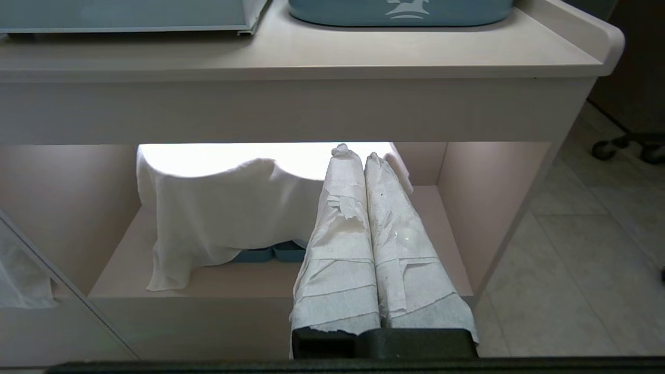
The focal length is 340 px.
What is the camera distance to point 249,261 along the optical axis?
2.444ft

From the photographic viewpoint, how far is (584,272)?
46.94 inches

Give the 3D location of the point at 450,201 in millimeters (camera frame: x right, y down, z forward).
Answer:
(285, 29, 830)

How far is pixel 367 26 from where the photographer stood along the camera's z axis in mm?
455

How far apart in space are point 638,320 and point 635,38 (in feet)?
4.706

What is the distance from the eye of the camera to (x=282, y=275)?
0.731 metres

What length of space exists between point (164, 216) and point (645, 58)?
2245mm

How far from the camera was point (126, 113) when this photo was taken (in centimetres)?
40.0

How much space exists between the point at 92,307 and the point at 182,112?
1.908 feet

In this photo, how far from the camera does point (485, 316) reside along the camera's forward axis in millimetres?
1069

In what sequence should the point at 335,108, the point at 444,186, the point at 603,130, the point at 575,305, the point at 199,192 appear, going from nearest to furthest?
the point at 335,108, the point at 199,192, the point at 444,186, the point at 575,305, the point at 603,130

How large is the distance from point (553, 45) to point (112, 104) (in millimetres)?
525

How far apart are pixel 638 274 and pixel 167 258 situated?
152.1 cm

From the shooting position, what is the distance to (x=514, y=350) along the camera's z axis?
984 millimetres

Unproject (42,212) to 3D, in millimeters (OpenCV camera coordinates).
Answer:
(-516, 40, 594)

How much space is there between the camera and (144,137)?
0.426 metres

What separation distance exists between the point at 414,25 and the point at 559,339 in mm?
1068

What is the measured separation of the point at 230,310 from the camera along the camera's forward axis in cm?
73.6

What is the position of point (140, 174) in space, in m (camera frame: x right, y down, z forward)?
(-0.396, -0.030, 0.685)

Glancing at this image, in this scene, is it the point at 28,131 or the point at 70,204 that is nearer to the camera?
the point at 28,131

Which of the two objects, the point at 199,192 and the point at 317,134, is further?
the point at 199,192

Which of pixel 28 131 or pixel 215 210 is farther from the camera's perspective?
pixel 215 210

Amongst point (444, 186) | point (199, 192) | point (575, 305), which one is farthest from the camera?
point (575, 305)
